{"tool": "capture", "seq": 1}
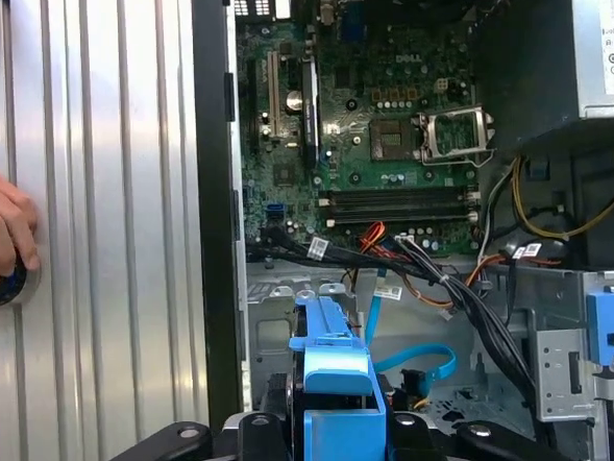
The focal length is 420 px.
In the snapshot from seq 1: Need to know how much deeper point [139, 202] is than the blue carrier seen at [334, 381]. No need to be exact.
~0.31 metres
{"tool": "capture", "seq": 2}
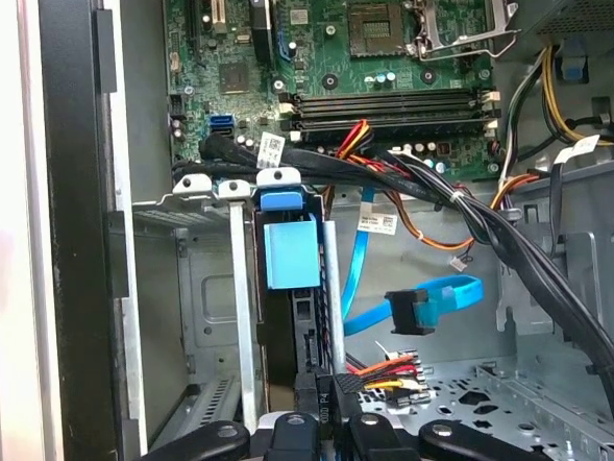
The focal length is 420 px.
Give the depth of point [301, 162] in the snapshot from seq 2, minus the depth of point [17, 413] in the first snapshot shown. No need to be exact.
-0.18 metres
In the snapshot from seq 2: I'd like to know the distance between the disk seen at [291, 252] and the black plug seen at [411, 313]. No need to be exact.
~0.07 metres
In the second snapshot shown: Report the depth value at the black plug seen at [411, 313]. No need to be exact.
~0.20 metres
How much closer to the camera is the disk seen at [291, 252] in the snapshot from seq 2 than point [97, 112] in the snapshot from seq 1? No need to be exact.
0.26 metres
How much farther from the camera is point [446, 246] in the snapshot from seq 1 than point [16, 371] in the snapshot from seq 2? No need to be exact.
0.11 metres
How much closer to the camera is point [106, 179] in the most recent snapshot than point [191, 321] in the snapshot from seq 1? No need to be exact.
0.28 metres
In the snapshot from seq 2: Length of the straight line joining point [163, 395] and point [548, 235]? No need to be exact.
~0.25 metres
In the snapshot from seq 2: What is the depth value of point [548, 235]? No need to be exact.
~0.25 metres
